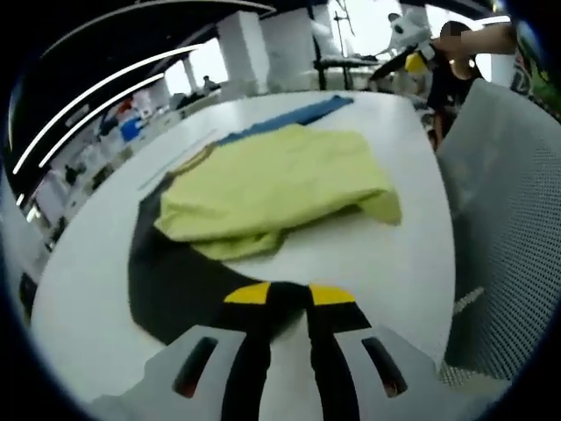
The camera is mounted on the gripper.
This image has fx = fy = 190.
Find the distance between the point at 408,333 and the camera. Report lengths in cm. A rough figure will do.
9 cm
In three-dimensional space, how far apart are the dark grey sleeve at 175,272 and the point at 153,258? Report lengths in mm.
49 mm
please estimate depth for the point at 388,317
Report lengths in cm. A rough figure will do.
10 cm
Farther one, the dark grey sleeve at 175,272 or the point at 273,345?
the dark grey sleeve at 175,272
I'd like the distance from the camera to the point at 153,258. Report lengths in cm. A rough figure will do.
18 cm
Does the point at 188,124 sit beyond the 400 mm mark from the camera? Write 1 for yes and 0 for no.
1
